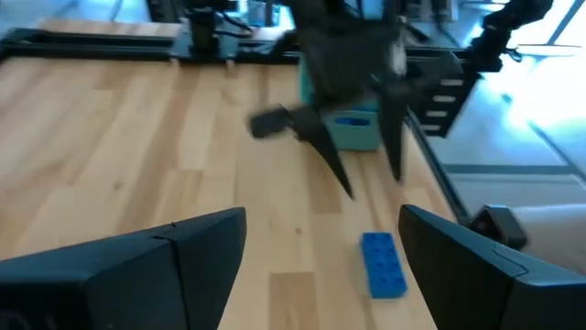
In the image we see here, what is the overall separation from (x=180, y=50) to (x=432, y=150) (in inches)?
19.45

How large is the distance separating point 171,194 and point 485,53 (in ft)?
2.218

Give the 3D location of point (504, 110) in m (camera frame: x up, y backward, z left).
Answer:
(0.421, -2.154, -1.525)

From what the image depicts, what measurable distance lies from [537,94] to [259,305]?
9.631ft

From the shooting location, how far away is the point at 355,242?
1.105 ft

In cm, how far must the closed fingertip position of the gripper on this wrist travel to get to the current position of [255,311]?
21.0

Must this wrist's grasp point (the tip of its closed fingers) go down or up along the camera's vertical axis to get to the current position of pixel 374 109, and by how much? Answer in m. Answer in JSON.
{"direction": "up", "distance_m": 0.095}

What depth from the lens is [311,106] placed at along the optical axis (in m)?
0.257

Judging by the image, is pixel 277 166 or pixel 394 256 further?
pixel 277 166

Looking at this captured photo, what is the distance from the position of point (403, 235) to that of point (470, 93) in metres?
0.713

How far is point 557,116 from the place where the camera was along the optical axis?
213.9cm

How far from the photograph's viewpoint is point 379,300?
294mm

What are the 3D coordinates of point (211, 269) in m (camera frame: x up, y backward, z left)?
(-0.026, -0.074, 0.021)

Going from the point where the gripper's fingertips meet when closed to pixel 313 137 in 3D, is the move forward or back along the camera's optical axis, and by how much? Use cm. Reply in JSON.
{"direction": "forward", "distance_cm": 14.8}

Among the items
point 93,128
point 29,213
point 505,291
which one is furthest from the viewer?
point 93,128

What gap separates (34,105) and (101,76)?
0.375 ft

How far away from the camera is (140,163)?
0.395m

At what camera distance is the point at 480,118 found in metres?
2.056

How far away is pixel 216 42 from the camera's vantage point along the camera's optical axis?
23.16 inches

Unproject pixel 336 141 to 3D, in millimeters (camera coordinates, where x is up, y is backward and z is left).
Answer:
(37, -423, -57)

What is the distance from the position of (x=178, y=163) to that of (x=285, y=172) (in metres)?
0.145

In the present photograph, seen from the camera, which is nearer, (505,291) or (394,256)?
(505,291)

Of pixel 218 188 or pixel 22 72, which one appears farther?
pixel 22 72

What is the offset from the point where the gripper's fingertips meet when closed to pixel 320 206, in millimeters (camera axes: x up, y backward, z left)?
(-29, -259, -21)

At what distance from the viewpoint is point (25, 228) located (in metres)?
0.318

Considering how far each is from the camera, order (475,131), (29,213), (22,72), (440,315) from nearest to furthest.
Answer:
(440,315) < (29,213) < (22,72) < (475,131)

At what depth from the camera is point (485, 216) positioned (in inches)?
12.43
